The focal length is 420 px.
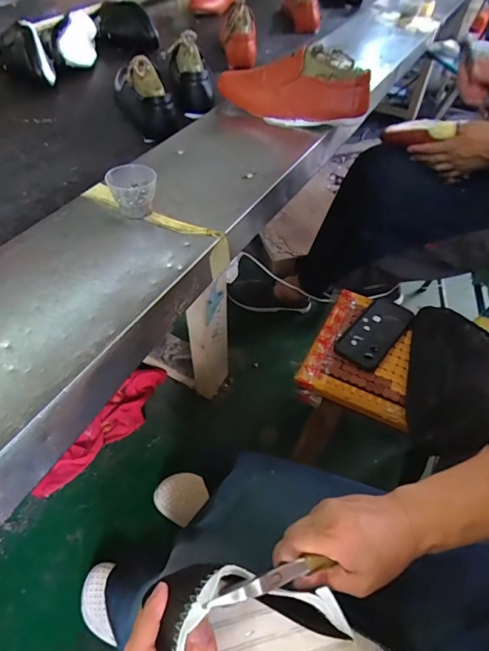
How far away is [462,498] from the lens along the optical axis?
360mm

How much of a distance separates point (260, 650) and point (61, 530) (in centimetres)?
80.8

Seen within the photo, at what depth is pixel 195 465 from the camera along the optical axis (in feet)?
3.58

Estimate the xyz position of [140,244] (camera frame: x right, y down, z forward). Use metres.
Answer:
(-0.132, -0.103, 0.528)

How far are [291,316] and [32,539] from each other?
3.092 ft

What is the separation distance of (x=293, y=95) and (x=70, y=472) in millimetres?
999

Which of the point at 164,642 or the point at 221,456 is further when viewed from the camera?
the point at 221,456

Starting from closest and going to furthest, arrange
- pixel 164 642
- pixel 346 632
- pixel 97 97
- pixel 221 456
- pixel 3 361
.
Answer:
pixel 164 642, pixel 346 632, pixel 3 361, pixel 97 97, pixel 221 456

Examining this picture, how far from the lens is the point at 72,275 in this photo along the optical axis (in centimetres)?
48.9

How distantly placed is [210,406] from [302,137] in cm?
72.7

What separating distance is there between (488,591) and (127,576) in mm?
750

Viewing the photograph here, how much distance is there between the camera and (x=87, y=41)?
102.4cm

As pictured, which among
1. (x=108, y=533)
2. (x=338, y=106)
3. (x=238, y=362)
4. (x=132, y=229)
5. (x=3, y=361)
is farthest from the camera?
(x=238, y=362)

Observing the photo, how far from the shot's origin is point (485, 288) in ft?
3.93

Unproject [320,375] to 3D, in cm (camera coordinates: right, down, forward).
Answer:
(12.6, 8.3, 69.3)

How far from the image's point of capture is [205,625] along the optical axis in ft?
0.98

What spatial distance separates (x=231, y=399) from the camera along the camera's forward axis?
1.19 metres

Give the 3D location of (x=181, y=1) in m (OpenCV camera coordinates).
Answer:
(-0.220, -1.144, 1.465)

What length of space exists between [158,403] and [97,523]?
32.4cm

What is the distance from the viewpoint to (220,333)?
1007mm

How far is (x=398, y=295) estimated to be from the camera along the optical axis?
1.39m

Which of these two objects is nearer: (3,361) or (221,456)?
(3,361)

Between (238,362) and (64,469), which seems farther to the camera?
(238,362)
